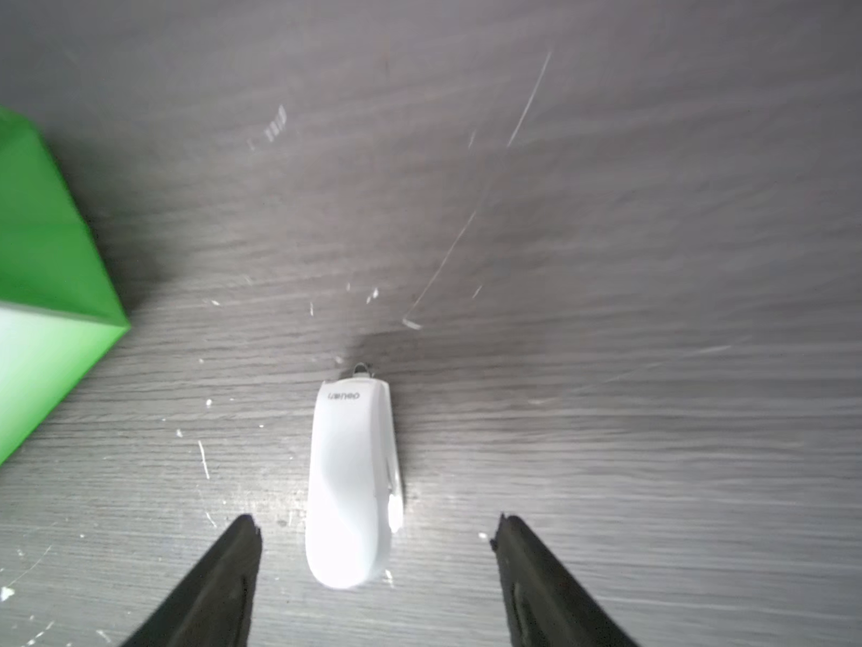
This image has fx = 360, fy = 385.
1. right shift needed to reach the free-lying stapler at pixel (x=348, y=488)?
No
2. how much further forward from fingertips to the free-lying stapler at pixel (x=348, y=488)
Something like 15 mm.
